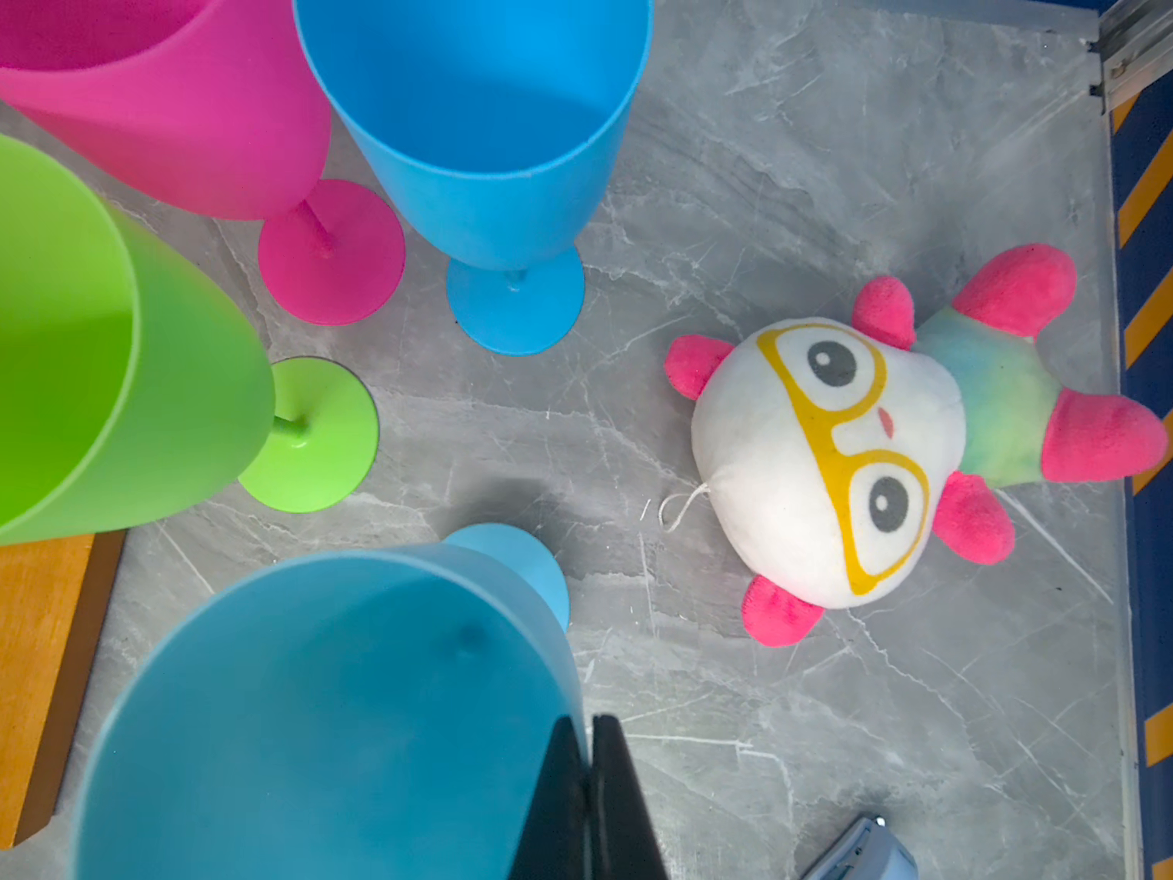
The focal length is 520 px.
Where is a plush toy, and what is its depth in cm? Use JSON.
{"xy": [863, 431], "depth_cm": 21.1}
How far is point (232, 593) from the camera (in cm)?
8.7
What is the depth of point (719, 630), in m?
0.28
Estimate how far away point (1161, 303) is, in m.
0.34
